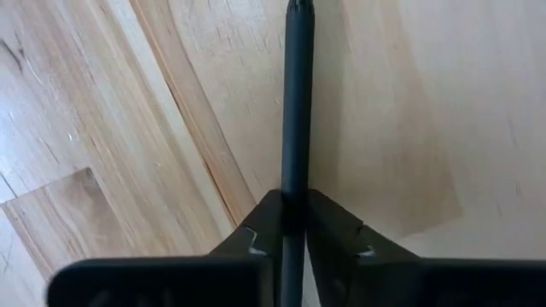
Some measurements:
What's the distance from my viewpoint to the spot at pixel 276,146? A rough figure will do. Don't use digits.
One hundred four millimetres
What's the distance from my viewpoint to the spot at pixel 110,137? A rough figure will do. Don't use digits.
One hundred seven millimetres
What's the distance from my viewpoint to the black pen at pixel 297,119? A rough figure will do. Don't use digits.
Ninety-two millimetres
